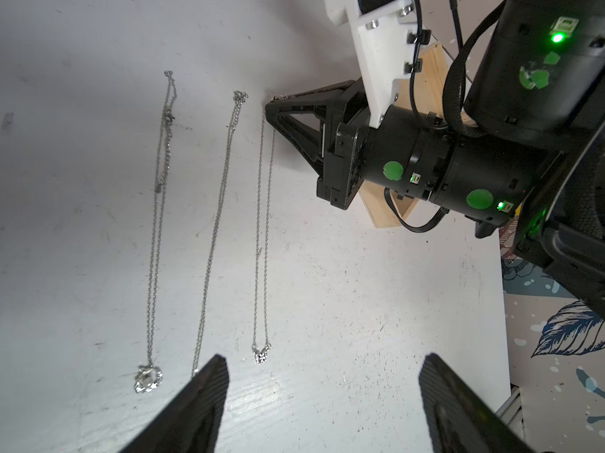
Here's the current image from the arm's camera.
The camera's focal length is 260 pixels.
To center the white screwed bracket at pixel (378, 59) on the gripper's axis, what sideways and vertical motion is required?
Right by 0.033 m, up by 0.101 m.
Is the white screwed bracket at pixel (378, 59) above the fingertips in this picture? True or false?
True.
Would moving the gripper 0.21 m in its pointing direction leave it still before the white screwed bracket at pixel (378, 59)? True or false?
False.
